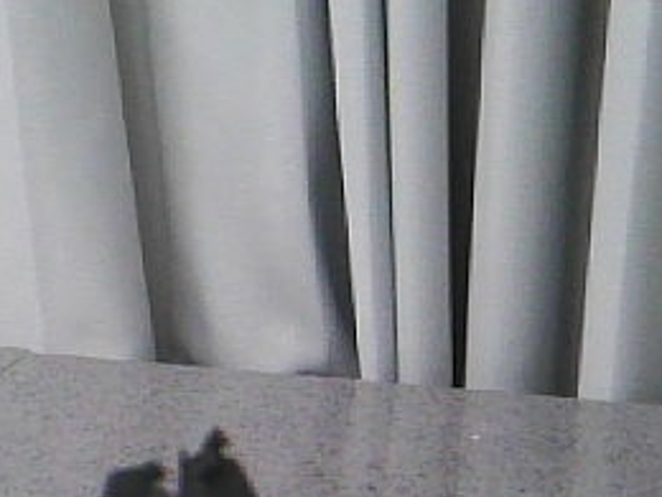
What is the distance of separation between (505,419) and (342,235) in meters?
0.142

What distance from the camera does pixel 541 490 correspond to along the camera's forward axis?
558 millimetres

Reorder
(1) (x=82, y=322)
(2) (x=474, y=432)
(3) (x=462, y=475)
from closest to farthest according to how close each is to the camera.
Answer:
1. (3) (x=462, y=475)
2. (2) (x=474, y=432)
3. (1) (x=82, y=322)

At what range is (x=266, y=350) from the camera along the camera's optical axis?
729mm

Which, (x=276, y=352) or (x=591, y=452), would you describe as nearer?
(x=591, y=452)

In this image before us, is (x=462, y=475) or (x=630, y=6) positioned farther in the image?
(x=630, y=6)

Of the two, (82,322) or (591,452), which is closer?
(591,452)

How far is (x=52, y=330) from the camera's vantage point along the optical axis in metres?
0.700

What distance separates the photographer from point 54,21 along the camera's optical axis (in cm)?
65.1

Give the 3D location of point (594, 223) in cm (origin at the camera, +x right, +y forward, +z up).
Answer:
(13.4, 65.9, 1.3)

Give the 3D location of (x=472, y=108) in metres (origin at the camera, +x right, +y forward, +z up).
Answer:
(0.073, 0.663, 0.073)

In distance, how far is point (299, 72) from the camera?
2.209ft

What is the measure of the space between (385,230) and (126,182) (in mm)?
147

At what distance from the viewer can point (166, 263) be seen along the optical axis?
71.7cm

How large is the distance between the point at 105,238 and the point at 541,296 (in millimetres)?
237

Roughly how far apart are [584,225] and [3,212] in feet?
1.037

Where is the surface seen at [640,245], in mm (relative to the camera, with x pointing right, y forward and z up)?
(155, 655, 2)

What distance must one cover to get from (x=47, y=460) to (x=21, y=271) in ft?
0.545

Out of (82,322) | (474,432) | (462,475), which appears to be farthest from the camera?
(82,322)

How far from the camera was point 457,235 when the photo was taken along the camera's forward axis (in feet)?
2.227

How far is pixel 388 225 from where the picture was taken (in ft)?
2.220

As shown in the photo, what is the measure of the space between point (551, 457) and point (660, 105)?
18.2 cm

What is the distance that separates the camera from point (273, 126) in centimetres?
68.6
